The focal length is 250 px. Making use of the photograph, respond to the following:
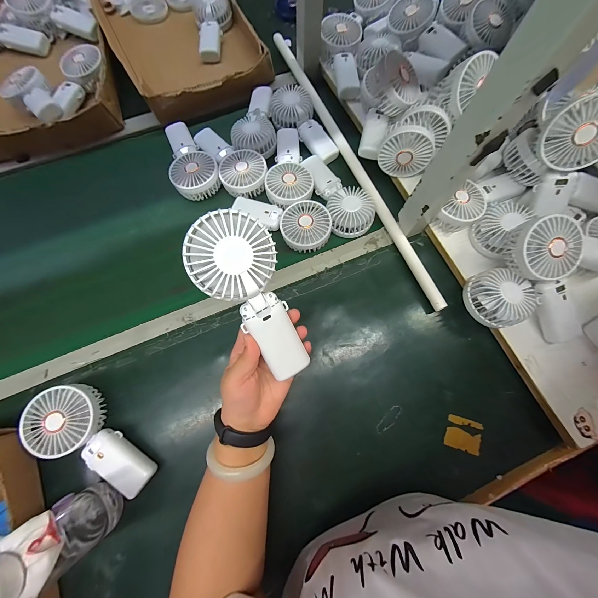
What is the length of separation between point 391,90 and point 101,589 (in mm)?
807

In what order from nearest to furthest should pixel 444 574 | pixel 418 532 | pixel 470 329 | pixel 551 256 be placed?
pixel 444 574, pixel 418 532, pixel 551 256, pixel 470 329

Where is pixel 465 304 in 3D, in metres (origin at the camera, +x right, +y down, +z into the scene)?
(0.258, 0.008, 0.391)

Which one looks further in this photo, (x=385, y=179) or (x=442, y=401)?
(x=385, y=179)

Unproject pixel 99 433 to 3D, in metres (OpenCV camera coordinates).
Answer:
(-0.272, 0.183, 0.342)

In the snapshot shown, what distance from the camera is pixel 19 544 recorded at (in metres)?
0.233

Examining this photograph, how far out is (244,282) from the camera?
235 millimetres

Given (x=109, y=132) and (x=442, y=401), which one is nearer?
(x=442, y=401)

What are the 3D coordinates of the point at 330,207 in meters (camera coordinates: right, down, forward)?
(0.056, -0.162, 0.446)

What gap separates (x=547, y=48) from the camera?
18.5 centimetres

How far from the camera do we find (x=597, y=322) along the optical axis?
14.95 inches

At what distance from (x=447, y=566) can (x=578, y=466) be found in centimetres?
79.1

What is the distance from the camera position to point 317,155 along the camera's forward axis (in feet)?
1.648

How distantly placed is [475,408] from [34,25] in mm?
1183

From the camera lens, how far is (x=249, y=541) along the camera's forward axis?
0.267 m

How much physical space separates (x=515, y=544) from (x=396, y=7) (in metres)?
0.822

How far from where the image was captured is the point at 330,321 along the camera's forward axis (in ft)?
1.369

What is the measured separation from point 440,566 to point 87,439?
16.34 inches

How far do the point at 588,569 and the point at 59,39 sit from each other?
3.835 feet

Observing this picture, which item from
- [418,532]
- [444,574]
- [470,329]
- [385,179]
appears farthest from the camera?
[385,179]

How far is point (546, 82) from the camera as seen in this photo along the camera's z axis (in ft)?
0.682

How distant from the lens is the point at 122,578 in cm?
32.3
